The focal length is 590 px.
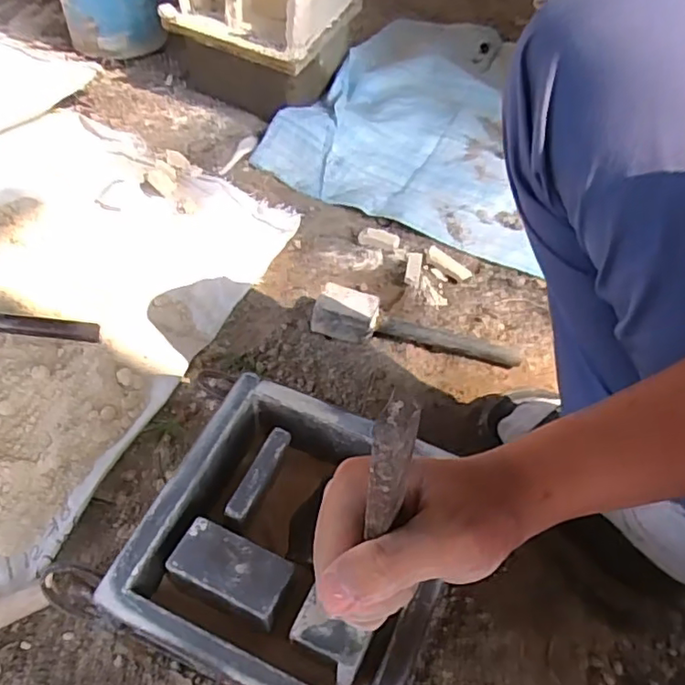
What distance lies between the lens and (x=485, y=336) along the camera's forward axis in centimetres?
78.8

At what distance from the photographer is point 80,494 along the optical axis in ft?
1.933

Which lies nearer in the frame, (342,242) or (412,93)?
(342,242)

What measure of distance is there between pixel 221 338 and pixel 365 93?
55.2 centimetres

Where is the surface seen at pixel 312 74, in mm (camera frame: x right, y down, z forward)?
(-51, -414, 996)

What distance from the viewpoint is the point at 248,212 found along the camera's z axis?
0.883m

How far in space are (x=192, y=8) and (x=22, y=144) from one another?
342 millimetres

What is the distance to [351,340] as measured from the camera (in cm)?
76.2

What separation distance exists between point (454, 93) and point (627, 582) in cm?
83.7

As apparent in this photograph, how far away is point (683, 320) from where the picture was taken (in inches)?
14.64

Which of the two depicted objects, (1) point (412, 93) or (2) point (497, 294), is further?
(1) point (412, 93)

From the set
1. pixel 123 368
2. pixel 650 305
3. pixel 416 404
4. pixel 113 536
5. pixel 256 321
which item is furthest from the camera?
pixel 256 321

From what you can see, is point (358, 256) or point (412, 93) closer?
point (358, 256)

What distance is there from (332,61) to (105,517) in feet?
2.692

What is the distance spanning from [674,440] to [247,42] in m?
0.881

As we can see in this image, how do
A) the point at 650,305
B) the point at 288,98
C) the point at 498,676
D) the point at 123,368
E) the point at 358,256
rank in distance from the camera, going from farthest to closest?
the point at 288,98
the point at 358,256
the point at 123,368
the point at 498,676
the point at 650,305

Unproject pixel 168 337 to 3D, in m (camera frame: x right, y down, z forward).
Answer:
(-0.217, -0.003, 0.731)

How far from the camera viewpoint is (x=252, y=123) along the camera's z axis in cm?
102.6

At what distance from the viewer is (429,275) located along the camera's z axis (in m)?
0.841

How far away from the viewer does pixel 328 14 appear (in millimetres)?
1009

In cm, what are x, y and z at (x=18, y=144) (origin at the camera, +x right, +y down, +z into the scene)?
(-49.3, -29.5, 92.6)

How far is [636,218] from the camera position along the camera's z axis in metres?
0.360

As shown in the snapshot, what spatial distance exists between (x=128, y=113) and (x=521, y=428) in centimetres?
80.8
